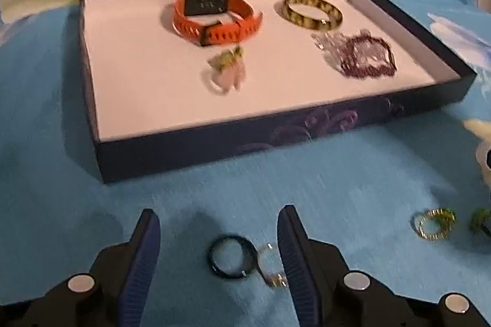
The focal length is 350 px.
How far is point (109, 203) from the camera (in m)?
0.160
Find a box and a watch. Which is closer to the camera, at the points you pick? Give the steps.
Box: at (159, 114), depth ≈ 20.4 cm
Watch: at (206, 2), depth ≈ 28.6 cm
Comparison: 20.4 < 28.6
Answer: box
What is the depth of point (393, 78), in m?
0.262
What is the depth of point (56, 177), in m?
0.165
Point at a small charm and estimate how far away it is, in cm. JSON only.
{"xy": [228, 65], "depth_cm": 23.3}
